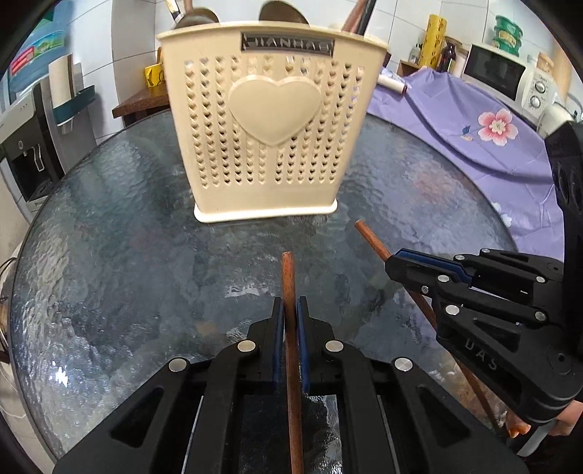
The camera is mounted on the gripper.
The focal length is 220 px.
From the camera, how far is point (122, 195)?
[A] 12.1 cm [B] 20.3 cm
B
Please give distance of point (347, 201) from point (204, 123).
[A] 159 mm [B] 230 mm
A
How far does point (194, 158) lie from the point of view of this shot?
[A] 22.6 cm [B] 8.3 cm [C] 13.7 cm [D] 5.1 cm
C
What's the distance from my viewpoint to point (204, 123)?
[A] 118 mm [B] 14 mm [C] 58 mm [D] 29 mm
A
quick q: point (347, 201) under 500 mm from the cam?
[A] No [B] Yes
B
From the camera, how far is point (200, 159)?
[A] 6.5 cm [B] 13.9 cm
B
